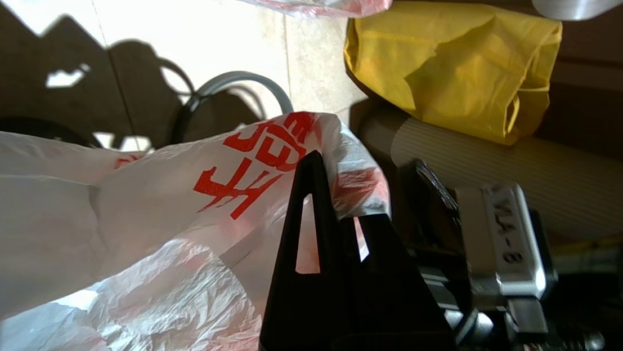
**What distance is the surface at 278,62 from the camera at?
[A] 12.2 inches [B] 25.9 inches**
[B]

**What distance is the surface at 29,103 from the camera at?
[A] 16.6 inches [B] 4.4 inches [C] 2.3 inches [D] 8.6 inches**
[A]

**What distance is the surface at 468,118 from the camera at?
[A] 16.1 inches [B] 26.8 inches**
[B]

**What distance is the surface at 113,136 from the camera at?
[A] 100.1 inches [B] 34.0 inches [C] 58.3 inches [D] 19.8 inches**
[D]

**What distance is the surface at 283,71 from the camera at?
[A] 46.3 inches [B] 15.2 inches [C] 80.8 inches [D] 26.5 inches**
[D]

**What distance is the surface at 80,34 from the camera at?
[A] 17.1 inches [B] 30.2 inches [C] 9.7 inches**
[A]

